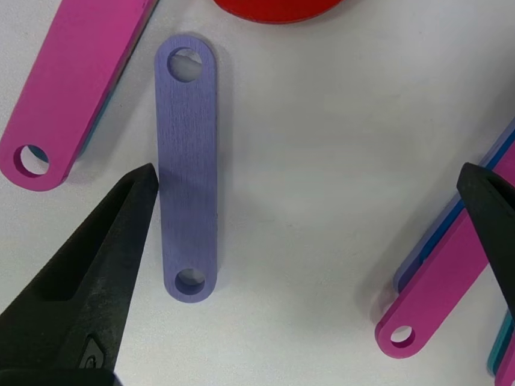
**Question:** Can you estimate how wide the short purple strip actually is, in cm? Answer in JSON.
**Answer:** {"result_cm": 1.9}

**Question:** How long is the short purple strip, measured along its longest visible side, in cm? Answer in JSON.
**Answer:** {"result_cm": 8.9}

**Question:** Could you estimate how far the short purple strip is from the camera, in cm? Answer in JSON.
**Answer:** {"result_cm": 12.6}

